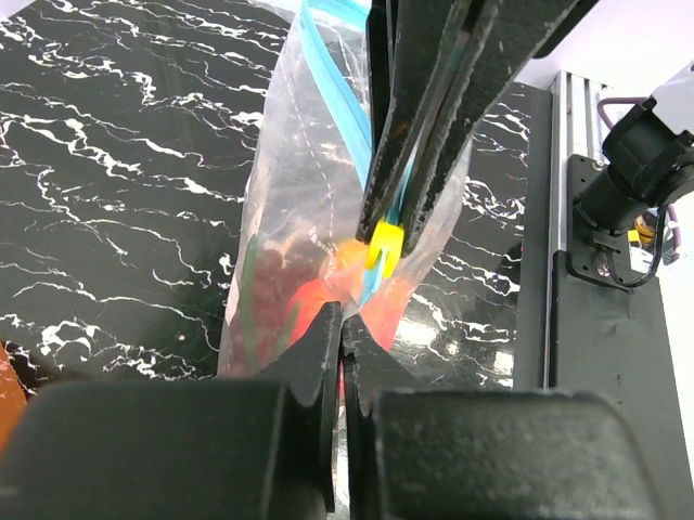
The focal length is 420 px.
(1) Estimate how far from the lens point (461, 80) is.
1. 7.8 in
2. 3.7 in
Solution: 2
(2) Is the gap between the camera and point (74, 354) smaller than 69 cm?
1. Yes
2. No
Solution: 1
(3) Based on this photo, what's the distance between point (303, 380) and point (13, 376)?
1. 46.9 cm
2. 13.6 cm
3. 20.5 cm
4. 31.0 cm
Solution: 4
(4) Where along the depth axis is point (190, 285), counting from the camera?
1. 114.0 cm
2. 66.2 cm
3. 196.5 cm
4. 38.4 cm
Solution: 4
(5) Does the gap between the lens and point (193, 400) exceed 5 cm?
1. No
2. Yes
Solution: 1
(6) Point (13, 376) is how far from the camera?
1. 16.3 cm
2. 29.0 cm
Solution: 2
